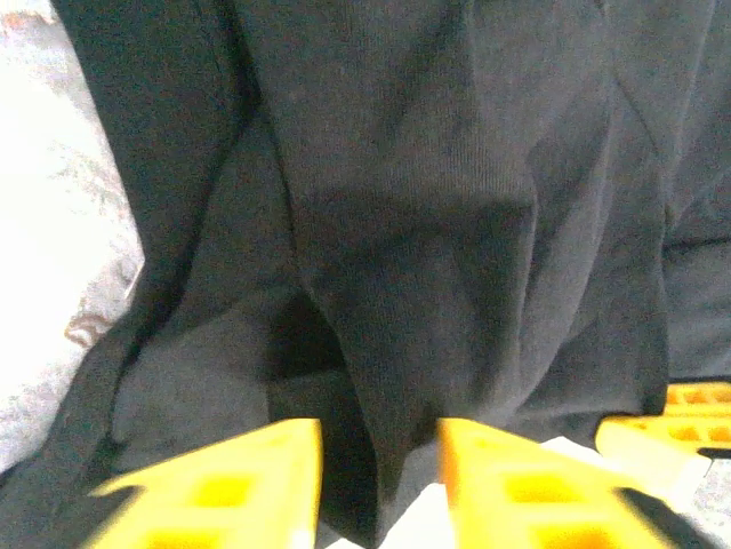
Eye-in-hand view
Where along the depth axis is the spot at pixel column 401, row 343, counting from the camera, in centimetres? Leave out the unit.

11

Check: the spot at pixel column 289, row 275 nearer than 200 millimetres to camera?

Yes.

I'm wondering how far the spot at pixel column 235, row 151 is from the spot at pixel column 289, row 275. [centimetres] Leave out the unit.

3

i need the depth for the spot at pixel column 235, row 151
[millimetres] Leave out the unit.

101

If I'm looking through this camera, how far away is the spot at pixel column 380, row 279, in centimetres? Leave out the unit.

11

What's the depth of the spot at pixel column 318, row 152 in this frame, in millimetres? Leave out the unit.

99

